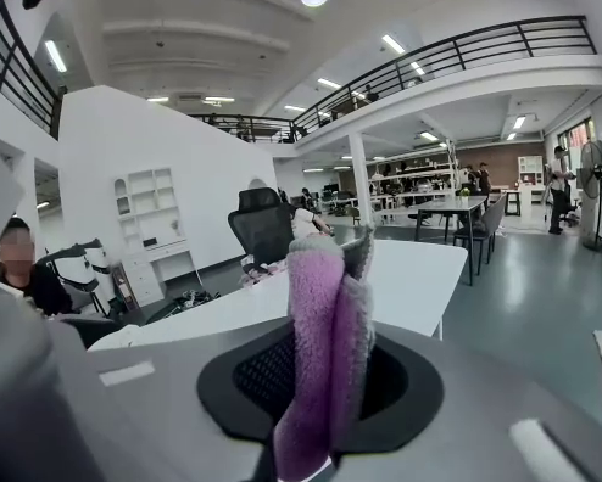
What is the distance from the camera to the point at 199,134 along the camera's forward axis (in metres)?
2.92

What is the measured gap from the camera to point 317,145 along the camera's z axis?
195.84 inches

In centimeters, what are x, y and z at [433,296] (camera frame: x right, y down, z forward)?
(34.0, 15.2, 40.1)

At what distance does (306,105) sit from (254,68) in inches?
118.14

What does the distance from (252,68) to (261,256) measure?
7.57 meters

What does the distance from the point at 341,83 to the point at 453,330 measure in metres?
8.42

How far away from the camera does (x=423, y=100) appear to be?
93.32 inches

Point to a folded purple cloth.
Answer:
[317, 326]

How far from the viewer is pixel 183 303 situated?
1.91 meters

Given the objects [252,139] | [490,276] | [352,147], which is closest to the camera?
[490,276]

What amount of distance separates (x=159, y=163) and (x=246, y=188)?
1.68 meters

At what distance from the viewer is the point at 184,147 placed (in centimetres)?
279.8

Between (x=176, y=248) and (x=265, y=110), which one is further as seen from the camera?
(x=265, y=110)

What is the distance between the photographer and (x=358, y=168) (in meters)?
4.03

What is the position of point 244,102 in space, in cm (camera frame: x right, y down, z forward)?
(-277.2, -623.3, 710.2)

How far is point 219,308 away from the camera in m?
0.58

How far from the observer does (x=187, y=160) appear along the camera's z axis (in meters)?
2.86

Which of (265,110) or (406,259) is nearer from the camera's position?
(406,259)
